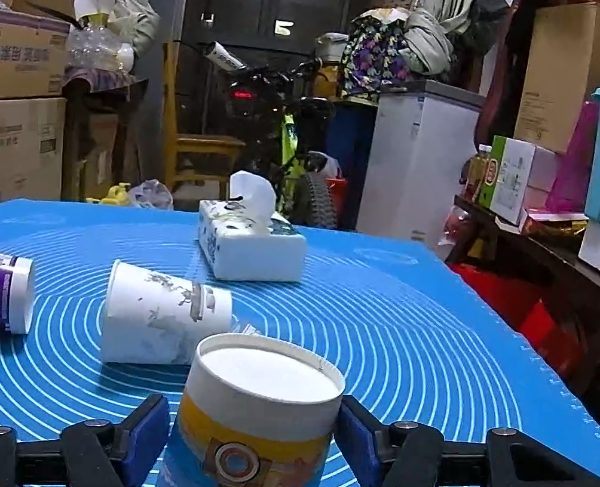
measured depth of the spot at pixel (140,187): 1.939m
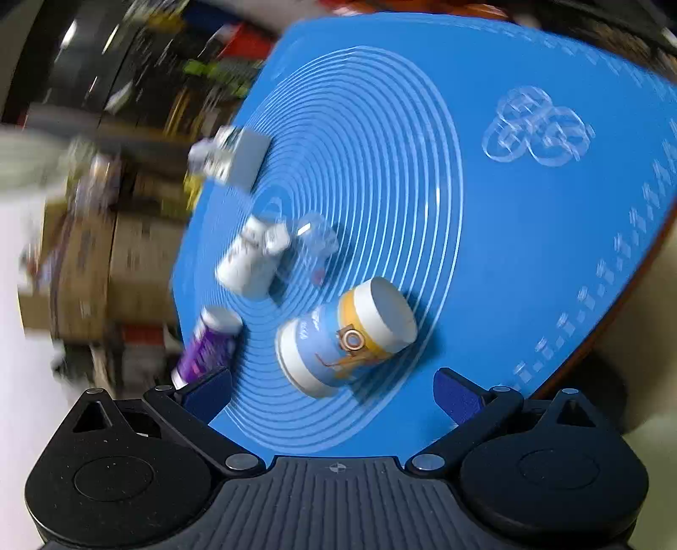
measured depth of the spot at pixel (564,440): 0.052m
